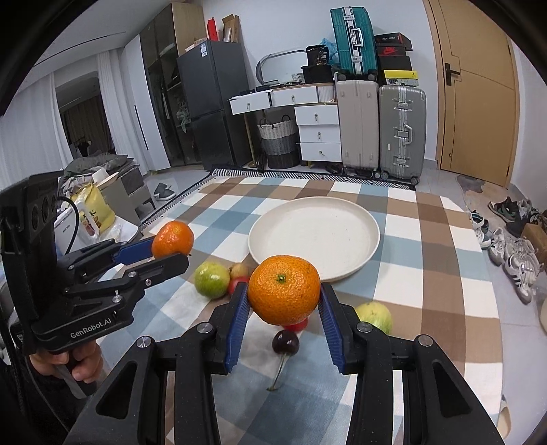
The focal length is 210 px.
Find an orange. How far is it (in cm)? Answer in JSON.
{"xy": [283, 289], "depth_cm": 10.1}
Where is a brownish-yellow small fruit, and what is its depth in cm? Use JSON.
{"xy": [238, 271], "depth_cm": 26.6}
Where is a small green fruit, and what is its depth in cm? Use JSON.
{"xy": [211, 277], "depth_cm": 23.8}
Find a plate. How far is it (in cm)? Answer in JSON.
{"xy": [331, 232], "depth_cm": 33.2}
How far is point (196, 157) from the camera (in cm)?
233.7
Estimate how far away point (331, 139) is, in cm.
147.6
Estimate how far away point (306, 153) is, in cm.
165.4
